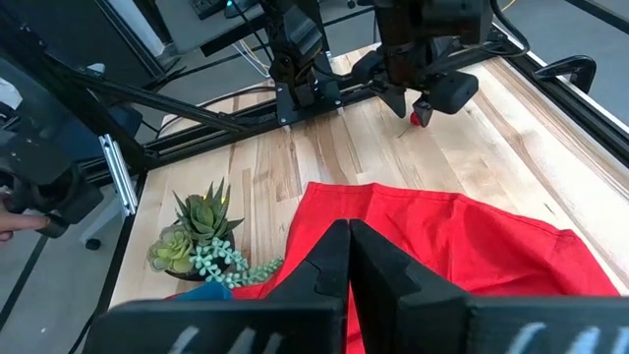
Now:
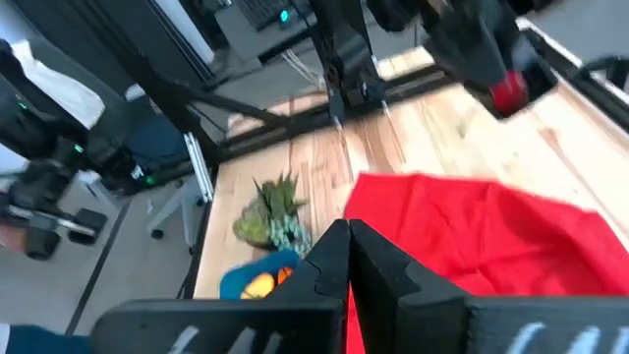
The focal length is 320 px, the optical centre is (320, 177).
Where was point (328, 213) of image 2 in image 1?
[271, 233]
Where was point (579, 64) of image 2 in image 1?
[544, 66]
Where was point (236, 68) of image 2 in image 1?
[188, 61]
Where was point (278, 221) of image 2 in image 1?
[205, 245]
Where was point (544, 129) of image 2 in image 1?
[512, 135]
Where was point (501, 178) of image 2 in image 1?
[468, 192]
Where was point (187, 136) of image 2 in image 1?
[103, 137]
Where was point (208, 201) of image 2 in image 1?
[130, 214]
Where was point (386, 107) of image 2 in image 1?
[341, 107]
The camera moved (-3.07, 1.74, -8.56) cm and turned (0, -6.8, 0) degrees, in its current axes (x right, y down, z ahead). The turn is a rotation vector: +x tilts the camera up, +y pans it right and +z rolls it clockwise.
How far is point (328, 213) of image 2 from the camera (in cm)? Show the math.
Same point in image 1: (271, 233)
Lens distortion: small
Corrected for the turn = (271, 233) rotated by (0, 6.8, 0) degrees = (309, 232)
Shift in x = 309 - 328 = -19 px
Pixels from centre = 309 - 320 = -11 px
Depth = (focal length × move right - pixels from centre × move ahead) / shift = (320 × (-3.07) - (-11) × (-8.56)) / (-19) = (-982.4 - 94.16) / (-19) = -1076.56 / (-19) = 56.7 cm
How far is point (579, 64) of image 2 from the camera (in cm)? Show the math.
Same point in image 1: (544, 66)
Lens distortion: small
Corrected for the turn = (544, 66) rotated by (0, 6.8, 0) degrees = (606, 55)
Shift in x = 606 - 579 = 27 px
Pixels from centre = 606 - 320 = 286 px
Depth = (focal length × move right - pixels from centre × move ahead) / shift = (320 × (-3.07) - 286 × (-8.56)) / 27 = (-982.4 - (-2448.16)) / 27 = 1465.76 / 27 = 54.3 cm
